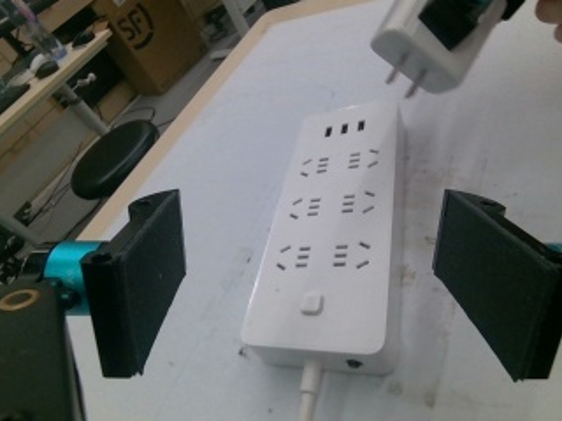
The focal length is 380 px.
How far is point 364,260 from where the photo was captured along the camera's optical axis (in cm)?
22.7

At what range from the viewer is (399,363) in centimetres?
21.0

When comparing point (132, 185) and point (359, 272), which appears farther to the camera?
point (132, 185)

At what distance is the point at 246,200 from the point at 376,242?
156mm

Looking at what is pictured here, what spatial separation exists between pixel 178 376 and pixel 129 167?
3.052 feet

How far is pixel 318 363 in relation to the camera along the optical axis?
0.694 feet

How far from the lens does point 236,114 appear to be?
1.548 ft

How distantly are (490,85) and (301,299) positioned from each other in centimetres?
24.8

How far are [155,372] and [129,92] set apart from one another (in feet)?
8.860

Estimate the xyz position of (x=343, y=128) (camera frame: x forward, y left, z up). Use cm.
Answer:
(31.8, -5.2, 6.8)

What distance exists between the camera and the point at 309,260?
24.3 centimetres

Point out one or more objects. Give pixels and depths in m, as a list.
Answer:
- white USB charger (425,46): 0.177 m
- white power strip (334,234): 0.250 m

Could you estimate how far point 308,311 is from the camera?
8.56 inches

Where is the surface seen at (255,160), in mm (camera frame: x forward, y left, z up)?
(392, 26, 51)

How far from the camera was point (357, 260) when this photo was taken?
22.9 centimetres

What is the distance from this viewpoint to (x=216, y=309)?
0.287 metres

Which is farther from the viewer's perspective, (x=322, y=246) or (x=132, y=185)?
(x=132, y=185)

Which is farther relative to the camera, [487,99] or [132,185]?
[132,185]
